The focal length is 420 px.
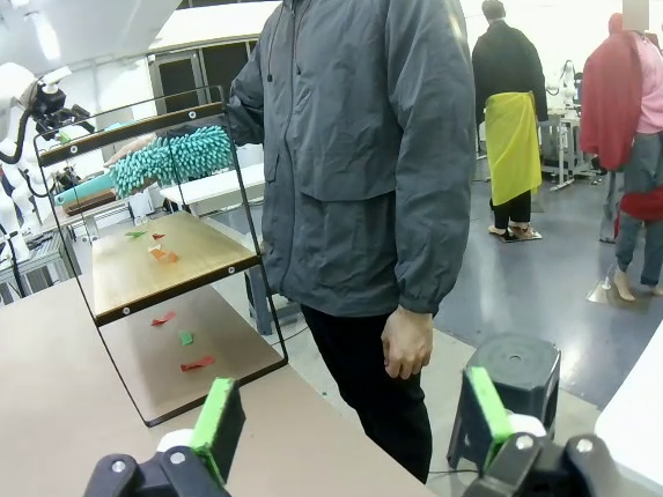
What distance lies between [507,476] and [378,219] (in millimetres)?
567

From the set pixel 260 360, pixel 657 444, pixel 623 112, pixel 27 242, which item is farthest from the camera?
pixel 27 242

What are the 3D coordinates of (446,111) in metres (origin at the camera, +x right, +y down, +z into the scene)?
(0.147, -0.177, 0.504)

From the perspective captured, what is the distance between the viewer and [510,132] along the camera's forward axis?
2610 mm

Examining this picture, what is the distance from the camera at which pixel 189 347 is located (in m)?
0.627

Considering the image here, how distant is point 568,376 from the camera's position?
4.893ft

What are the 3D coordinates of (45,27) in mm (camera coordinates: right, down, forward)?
(-2863, -2254, 3040)

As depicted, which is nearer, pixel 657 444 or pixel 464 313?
pixel 657 444

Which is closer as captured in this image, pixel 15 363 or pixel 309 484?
pixel 309 484

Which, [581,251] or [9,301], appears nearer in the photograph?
[9,301]

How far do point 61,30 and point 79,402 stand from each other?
458.7 centimetres

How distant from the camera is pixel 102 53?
4.875 m

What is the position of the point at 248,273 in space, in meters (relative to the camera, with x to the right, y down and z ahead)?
(-0.459, 0.136, 2.267)

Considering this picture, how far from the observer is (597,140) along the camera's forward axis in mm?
1753

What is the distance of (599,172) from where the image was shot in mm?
4249

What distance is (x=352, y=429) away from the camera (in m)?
0.414

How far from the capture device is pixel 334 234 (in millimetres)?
657

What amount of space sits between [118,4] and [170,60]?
2038 mm

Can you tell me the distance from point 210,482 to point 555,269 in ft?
8.920

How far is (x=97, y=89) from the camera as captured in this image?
16.859 feet

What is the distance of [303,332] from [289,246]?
1627 mm

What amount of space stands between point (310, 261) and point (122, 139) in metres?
0.401

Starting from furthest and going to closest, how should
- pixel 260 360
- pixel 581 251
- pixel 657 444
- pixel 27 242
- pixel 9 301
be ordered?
pixel 581 251 → pixel 27 242 → pixel 9 301 → pixel 260 360 → pixel 657 444
